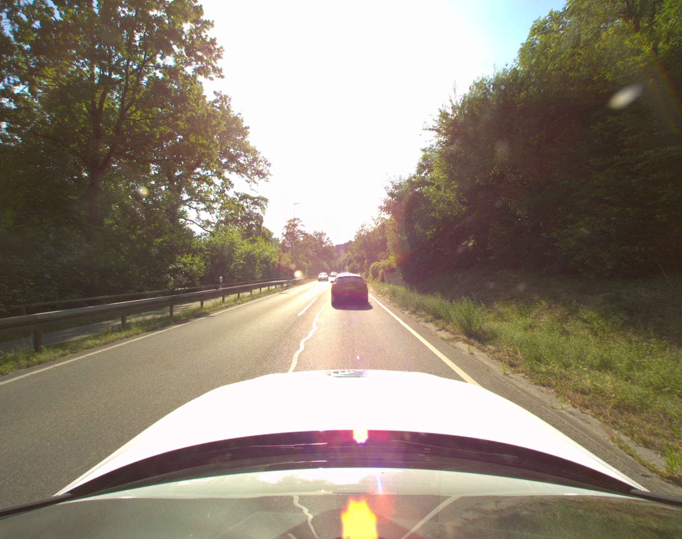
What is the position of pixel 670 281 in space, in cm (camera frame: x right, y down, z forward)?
(635, 23, 505)

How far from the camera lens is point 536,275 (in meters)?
8.74

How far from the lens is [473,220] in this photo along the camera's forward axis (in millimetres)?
10584

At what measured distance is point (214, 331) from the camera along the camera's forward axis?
6.88 m

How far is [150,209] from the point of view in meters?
13.5

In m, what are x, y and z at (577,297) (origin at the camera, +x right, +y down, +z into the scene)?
(5.55, 0.65, 6.17)

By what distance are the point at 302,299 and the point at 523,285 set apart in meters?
10.6

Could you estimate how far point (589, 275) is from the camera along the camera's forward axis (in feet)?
23.9

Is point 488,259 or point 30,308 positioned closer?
point 30,308

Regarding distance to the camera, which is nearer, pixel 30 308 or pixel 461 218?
pixel 30 308

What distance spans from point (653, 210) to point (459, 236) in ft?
31.5

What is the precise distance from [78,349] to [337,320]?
5.95m

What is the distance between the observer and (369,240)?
5583cm

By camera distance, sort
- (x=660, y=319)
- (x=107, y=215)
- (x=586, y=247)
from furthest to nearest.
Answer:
(x=107, y=215)
(x=586, y=247)
(x=660, y=319)

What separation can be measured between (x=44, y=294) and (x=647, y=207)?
1554cm

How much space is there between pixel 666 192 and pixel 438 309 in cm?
517

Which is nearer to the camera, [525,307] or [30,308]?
[525,307]

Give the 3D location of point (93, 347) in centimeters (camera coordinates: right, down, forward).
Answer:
(-526, 163, 563)

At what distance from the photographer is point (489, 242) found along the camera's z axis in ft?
34.2

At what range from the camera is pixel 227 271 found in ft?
65.1

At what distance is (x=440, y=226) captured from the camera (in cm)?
1626

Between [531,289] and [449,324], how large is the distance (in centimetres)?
282

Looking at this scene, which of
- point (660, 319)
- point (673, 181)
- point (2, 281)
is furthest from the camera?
point (2, 281)
